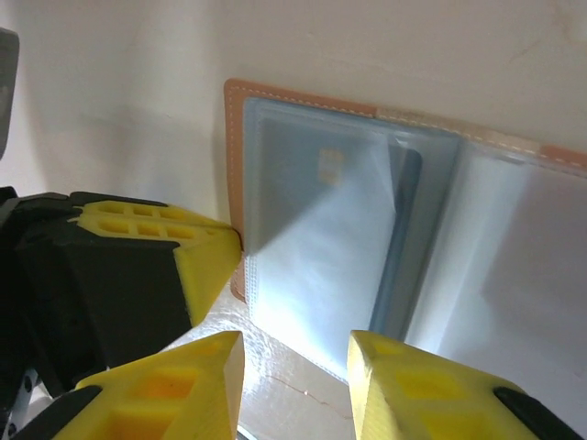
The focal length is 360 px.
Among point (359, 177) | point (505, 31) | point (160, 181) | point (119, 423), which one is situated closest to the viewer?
point (119, 423)

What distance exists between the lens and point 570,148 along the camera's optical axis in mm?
82

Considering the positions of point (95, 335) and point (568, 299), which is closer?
point (568, 299)

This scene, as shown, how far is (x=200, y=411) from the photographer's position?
2.23 inches

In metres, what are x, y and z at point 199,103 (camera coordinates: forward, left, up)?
(0.150, 0.038, 0.049)

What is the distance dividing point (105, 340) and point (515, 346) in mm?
132

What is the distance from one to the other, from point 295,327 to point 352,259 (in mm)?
51

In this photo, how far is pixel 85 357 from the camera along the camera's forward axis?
0.131 metres

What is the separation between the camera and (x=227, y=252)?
15.0 cm

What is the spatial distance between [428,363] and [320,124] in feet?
0.234

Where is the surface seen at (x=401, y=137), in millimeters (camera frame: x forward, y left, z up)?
(96, -29, 22)

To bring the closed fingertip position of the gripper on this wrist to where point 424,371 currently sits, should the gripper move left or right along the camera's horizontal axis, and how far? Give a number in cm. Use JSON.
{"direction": "right", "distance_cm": 2.5}

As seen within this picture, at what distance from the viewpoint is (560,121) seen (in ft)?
0.267

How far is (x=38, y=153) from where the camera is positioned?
27.7 cm

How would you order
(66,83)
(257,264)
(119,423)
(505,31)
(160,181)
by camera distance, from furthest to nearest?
(66,83), (160,181), (257,264), (505,31), (119,423)

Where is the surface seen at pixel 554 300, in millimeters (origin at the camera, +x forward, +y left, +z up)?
(94, -70, -21)

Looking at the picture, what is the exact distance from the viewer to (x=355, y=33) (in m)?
0.102

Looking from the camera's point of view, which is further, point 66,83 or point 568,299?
point 66,83

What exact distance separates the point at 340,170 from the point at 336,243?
0.024 metres

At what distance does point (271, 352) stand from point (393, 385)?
125 mm

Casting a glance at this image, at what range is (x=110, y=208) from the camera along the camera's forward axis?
15.0 cm

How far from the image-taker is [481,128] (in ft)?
0.299

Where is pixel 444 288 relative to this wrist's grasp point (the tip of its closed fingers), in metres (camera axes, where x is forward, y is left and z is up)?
(0.013, -0.044, 0.013)

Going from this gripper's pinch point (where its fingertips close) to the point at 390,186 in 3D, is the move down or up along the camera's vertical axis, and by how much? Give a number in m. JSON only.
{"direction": "up", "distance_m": 0.043}

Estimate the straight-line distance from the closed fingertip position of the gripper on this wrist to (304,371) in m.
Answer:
0.086

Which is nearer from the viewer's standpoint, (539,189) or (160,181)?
(539,189)

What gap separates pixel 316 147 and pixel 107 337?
9.7 cm
